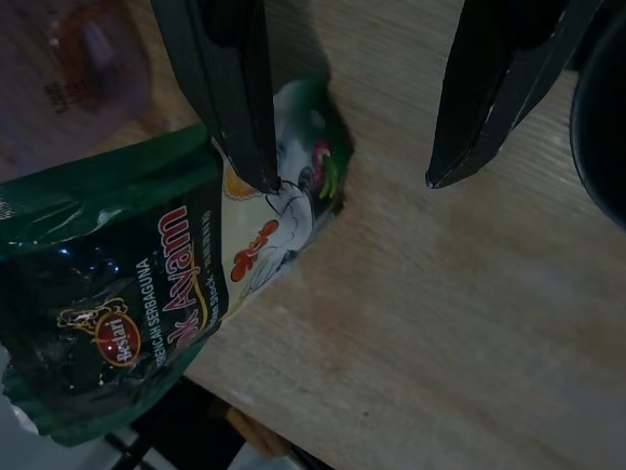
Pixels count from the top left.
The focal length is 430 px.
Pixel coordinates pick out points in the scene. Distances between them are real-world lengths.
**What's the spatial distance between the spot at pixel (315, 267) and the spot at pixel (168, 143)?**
It comes to 7.2 in.

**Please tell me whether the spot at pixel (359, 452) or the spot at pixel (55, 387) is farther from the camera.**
Looks like the spot at pixel (359, 452).

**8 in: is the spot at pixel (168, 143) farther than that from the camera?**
No

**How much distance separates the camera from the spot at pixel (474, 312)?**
Its depth is about 10.6 in.

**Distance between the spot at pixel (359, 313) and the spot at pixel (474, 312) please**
About 3.4 in, straight-line.

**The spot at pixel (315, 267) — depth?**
It's 12.3 in away.

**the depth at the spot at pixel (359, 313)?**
Close to 12.6 in.

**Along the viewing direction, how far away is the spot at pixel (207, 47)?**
I'd say 2.6 in.

